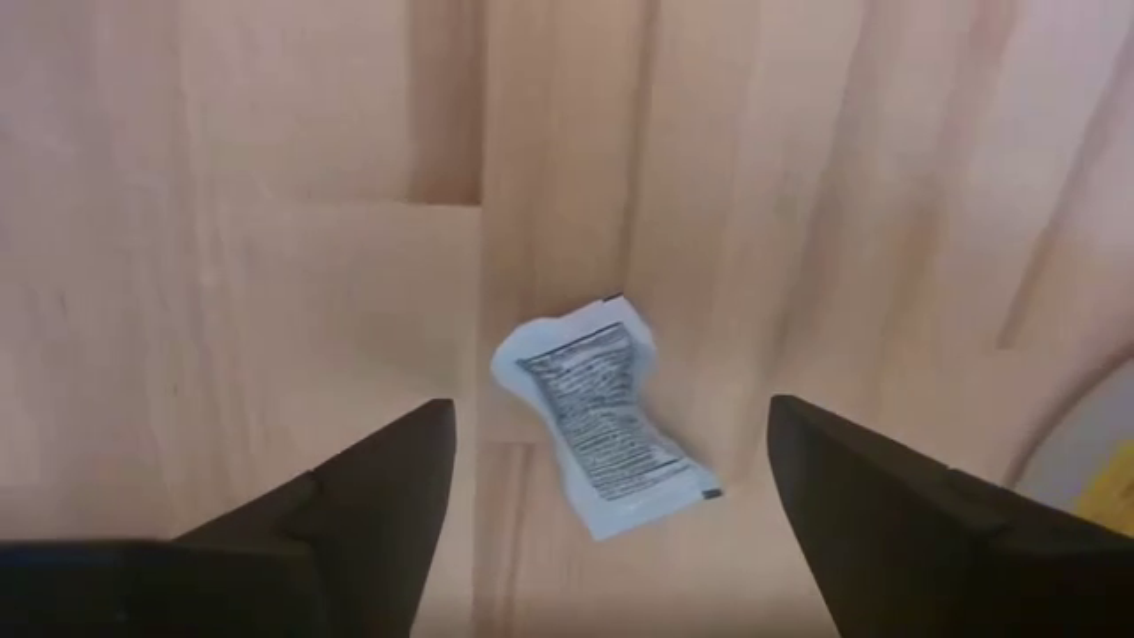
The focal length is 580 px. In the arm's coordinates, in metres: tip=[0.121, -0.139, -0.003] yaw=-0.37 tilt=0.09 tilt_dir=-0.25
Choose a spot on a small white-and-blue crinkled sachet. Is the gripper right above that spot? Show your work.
Small white-and-blue crinkled sachet: pixel (603, 422)
Where the gripper would land: (610, 393)
Error right in the image: about -0.001 m
Error up in the image: about -0.007 m
Image right, in the arm's axes = (cos(yaw), sin(yaw)) = (cos(-0.37), sin(-0.37)) = (0.932, -0.362)
Image up, in the arm's axes = (-sin(yaw), cos(yaw)) = (0.362, 0.932)
Move = error right * image right + error up * image up = -0.001 * (0.932, -0.362) + (-0.007) * (0.362, 0.932) = (-0.003, -0.006) m
New position = tip + move = (0.121, -0.139) + (-0.003, -0.006) = (0.118, -0.145) m
Length of the move = sqrt((-0.003)^2 + (-0.006)^2) = 0.007 m
Lined up (within 0.02 m)? 0.007 < 0.02, so yes
